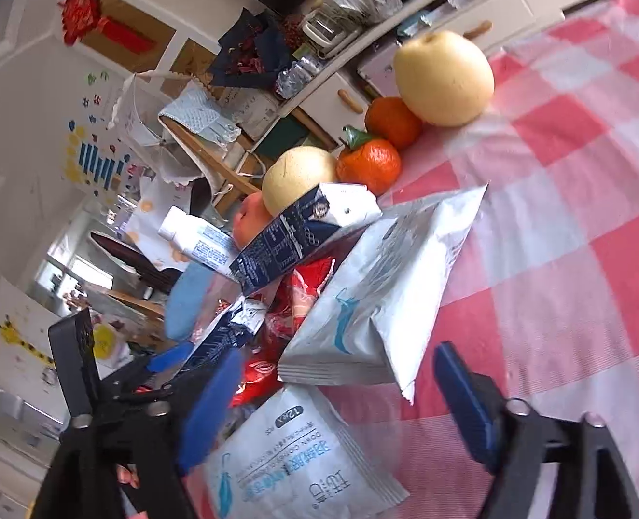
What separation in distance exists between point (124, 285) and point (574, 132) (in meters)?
2.005

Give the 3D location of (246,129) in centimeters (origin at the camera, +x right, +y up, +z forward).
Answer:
(-40.0, 69.8, 145.7)

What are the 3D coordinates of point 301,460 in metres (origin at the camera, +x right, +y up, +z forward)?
(-0.011, -0.105, 0.129)

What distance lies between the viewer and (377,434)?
131 millimetres

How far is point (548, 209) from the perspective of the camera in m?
0.116

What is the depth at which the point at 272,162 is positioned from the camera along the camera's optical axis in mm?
1572

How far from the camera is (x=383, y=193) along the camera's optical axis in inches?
9.42

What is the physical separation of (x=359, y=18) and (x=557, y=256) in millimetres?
1241

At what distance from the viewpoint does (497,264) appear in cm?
12.8

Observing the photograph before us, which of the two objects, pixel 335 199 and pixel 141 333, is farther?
pixel 141 333

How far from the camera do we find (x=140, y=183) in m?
1.312

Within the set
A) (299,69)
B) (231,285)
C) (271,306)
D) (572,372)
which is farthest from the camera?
(299,69)

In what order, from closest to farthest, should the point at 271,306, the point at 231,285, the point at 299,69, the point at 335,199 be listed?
1. the point at 335,199
2. the point at 271,306
3. the point at 231,285
4. the point at 299,69

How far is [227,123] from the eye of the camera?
131.3 centimetres

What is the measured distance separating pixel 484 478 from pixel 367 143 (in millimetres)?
230

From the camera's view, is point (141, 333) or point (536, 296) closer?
point (536, 296)

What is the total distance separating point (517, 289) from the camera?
0.114 m

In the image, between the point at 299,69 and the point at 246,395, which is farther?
the point at 299,69

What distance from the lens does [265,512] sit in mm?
120

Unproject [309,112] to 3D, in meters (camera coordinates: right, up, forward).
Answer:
(-0.054, 0.663, 1.219)

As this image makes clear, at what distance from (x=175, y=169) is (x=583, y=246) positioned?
1479 millimetres

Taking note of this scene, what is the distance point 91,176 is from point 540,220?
3.029 m

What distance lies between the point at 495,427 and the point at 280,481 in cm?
12.3
